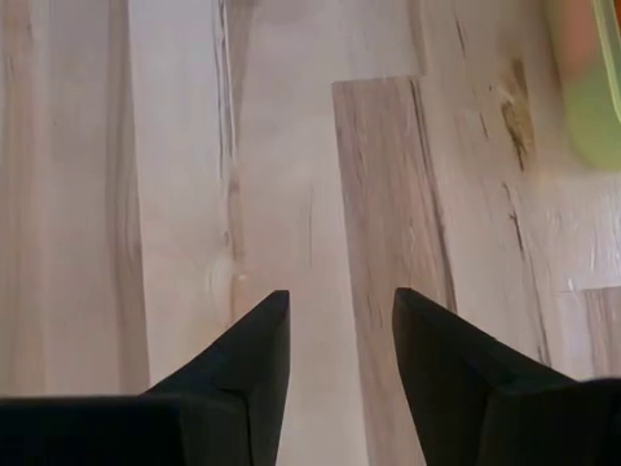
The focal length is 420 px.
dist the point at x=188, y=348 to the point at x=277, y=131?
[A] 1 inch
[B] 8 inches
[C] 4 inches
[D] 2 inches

C

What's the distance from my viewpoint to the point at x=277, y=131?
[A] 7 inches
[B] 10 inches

A

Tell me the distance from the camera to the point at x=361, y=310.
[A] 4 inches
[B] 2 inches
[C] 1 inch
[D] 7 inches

D

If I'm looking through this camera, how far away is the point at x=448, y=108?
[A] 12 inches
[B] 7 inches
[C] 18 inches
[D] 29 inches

B

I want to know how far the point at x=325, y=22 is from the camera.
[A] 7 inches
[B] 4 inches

A

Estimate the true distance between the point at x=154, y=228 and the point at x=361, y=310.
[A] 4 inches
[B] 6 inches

A

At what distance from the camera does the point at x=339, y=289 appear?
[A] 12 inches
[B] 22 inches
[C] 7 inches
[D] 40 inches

C

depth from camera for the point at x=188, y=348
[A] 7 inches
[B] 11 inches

A

